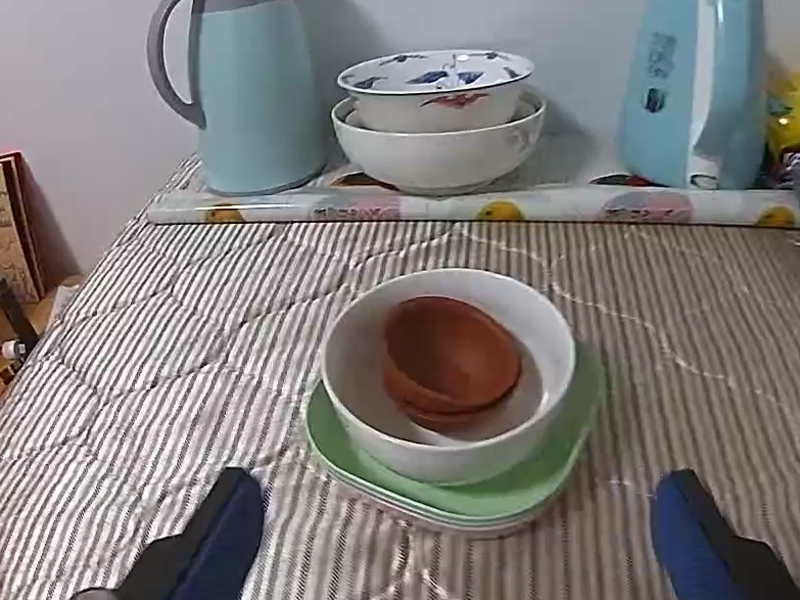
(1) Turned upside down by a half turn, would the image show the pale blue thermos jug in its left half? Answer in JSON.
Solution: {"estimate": "no"}
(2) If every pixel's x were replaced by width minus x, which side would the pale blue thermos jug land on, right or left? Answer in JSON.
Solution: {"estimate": "right"}
